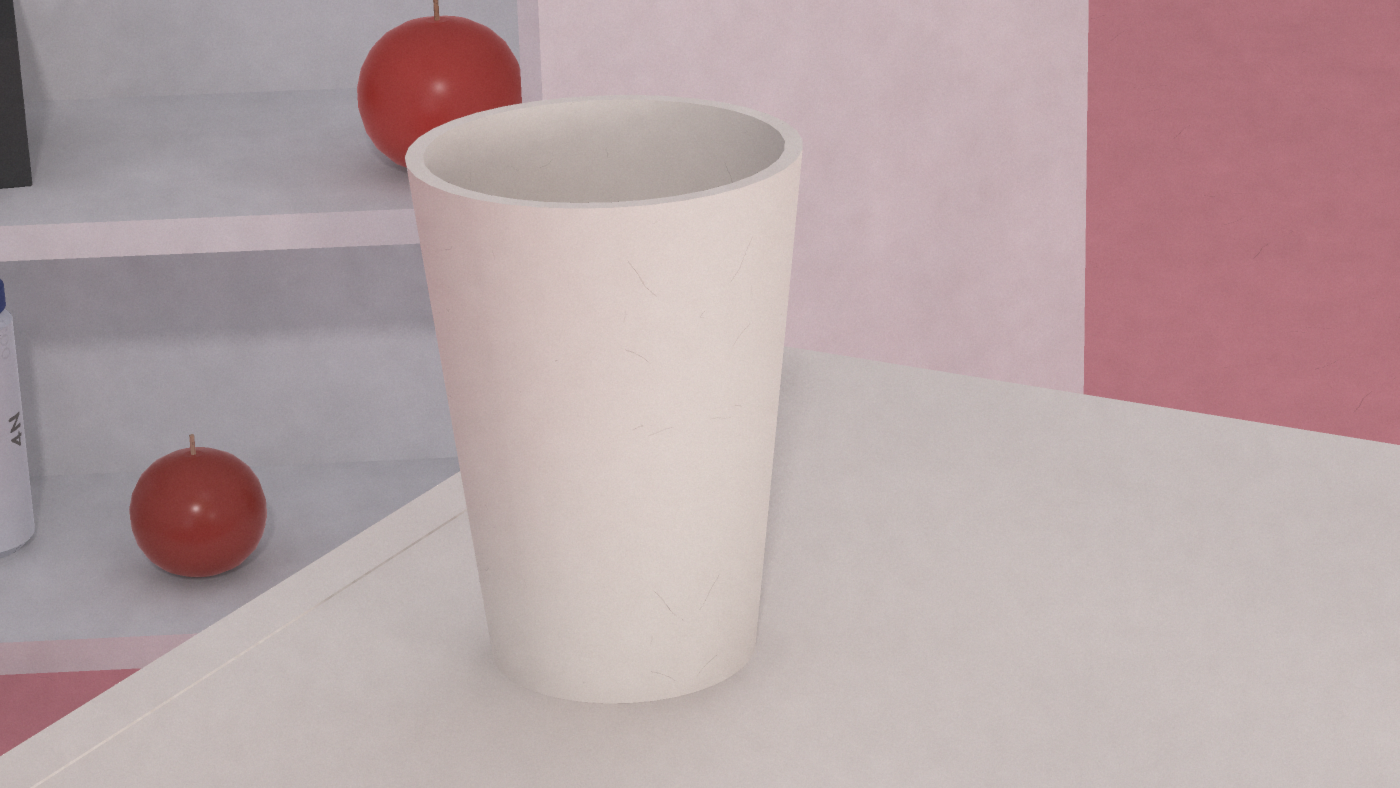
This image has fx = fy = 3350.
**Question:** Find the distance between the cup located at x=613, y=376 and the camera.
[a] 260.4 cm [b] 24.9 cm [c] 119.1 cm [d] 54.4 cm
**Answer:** [d]

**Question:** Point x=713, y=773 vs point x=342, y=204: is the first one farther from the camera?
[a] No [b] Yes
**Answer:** [a]

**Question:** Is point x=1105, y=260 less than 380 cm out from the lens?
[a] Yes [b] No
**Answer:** [a]

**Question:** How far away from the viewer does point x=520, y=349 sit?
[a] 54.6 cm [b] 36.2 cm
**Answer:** [a]

